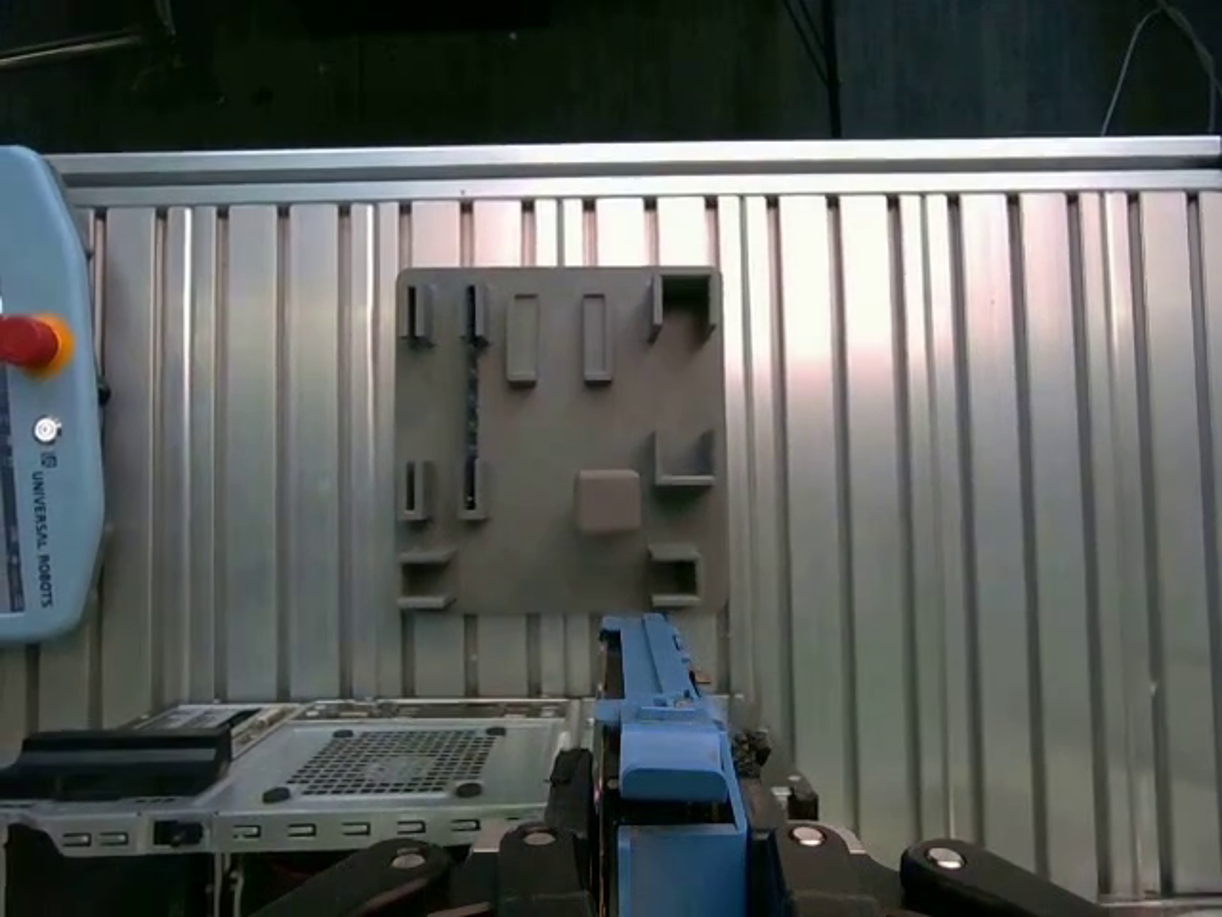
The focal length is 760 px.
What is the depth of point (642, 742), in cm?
12.9
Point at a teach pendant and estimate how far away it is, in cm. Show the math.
Location: (39, 383)
Endpoints: (52, 172), (52, 637)
Apparent size = 637 - 172 = 465 px
Actual size ≈ 27.6 cm
Depth = focal length * actual size / apparent size = 760 * 27.6 / 465 = 45.1 cm
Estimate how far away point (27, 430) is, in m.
0.437
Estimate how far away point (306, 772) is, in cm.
34.2
